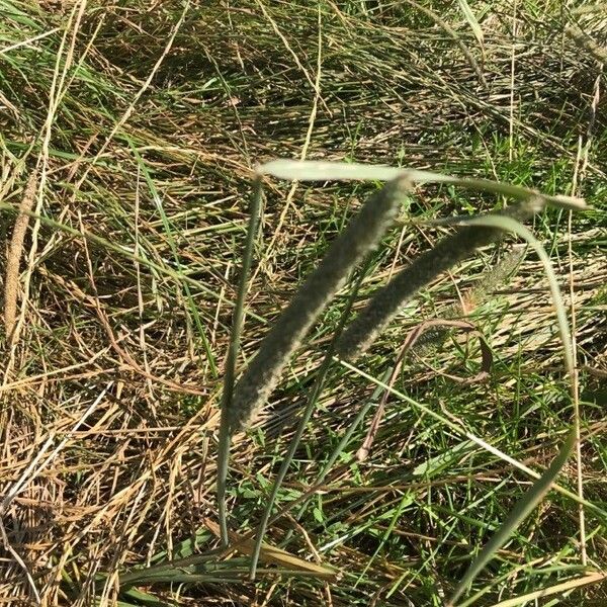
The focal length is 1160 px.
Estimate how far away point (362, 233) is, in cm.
35.4
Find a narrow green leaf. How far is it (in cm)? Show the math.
Position in the image: (412, 174)
Edge pixels: (260, 165), (585, 204)
Span in pixels = sqrt((585 - 260)**2 + (204 - 165)**2) = 327 px
Real span ~ 10.0 cm
Depth = focal length * real span / span in pixels = 1160 * 10.0 / 327 = 35.5 cm
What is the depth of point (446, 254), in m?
0.395
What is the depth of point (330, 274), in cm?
37.2
